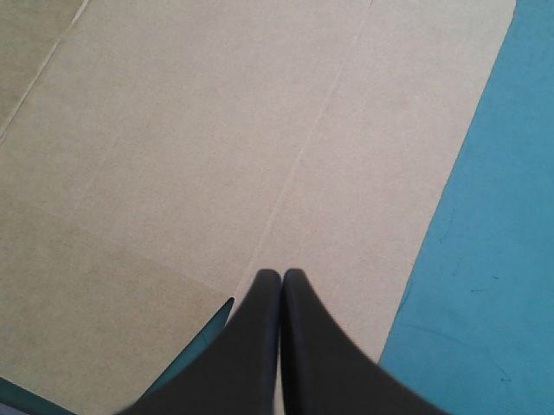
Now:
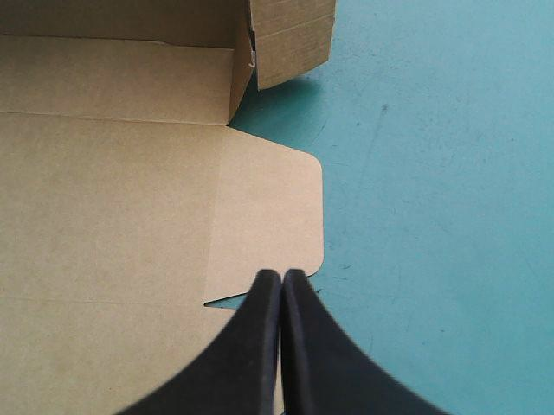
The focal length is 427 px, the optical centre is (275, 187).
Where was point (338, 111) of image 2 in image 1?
out of view
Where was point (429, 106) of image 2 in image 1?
out of view
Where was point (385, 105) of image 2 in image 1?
out of view
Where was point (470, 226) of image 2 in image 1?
[552, 153]
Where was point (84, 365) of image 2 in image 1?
[69, 301]
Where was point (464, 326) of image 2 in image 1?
[524, 277]
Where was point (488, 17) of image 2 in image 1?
out of view
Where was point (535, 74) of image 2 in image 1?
out of view
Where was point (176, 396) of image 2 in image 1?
on the gripper
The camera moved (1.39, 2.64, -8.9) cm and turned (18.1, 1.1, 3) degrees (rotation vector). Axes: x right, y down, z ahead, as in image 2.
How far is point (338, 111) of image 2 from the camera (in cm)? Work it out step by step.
Same point in image 1: out of view, so can't triangulate
Depth by eye ≈ 45.3 cm
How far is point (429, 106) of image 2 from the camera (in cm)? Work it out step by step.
Same point in image 1: out of view, so can't triangulate
Depth by eye ≈ 46.0 cm
